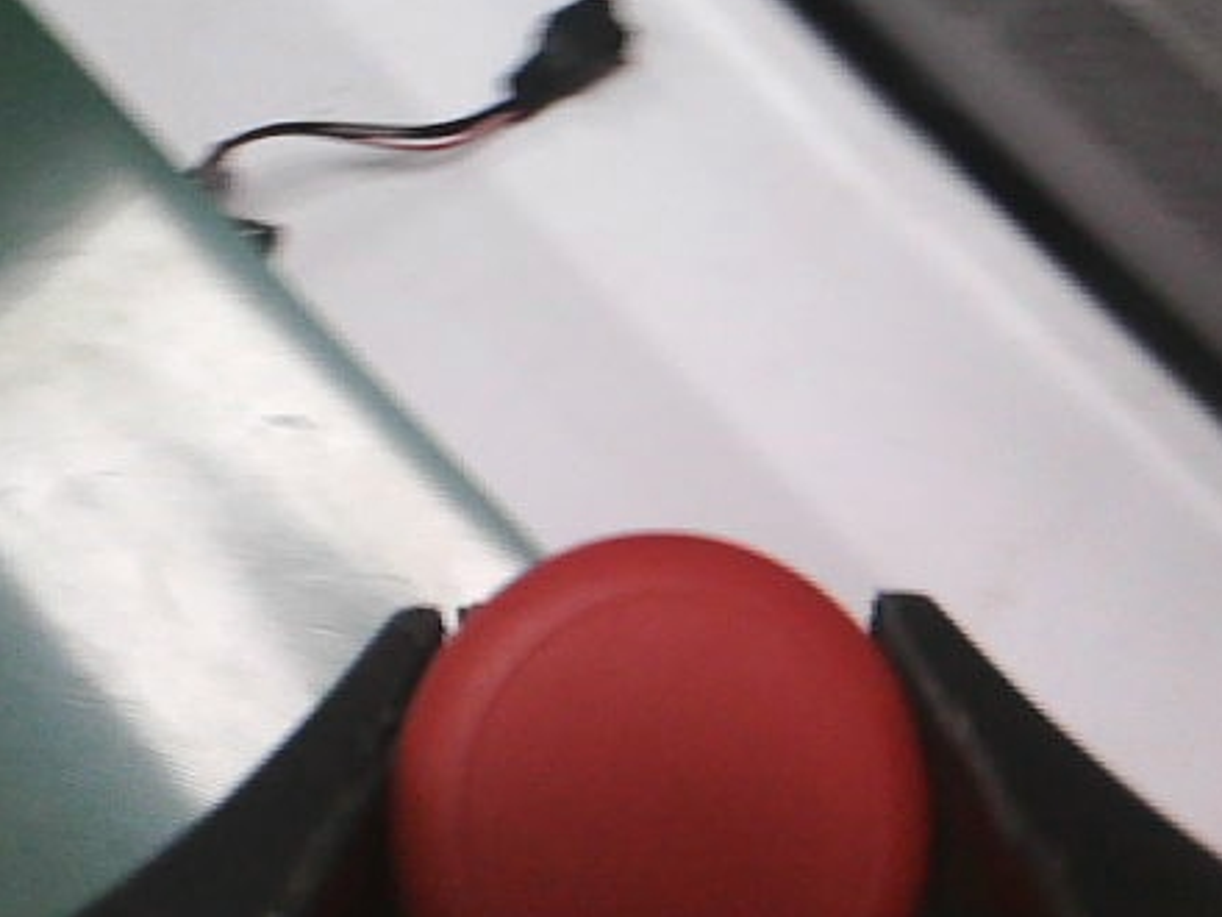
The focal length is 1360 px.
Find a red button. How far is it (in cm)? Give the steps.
Position in the image: (665, 776)
Endpoints: (395, 783), (926, 783)
Span in the image = 926 − 395 = 531 px
Actual span ≈ 3.5 cm
Distance = focal length × actual span / span in the image = 1360 × 3.5 / 531 = 9.0 cm
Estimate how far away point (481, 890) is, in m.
0.083
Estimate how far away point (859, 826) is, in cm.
8.6
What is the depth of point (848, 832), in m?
0.086
